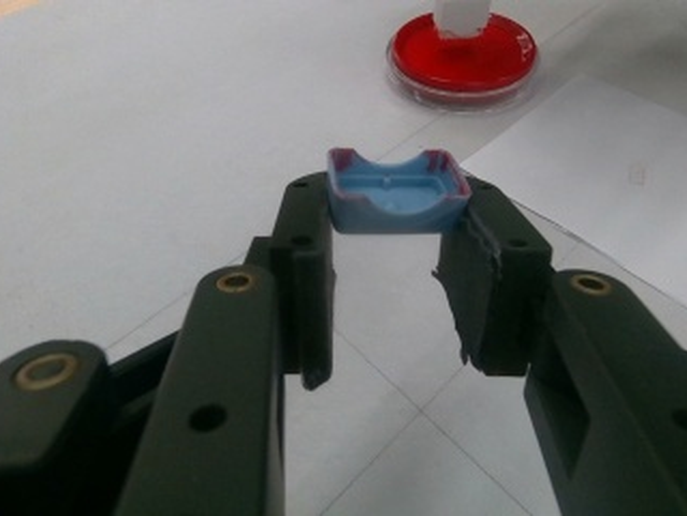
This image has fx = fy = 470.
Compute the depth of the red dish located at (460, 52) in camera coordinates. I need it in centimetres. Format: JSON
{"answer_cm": 24.6}
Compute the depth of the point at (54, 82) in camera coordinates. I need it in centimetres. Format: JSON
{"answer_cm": 27.5}
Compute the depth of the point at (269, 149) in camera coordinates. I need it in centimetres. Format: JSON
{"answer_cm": 22.7}
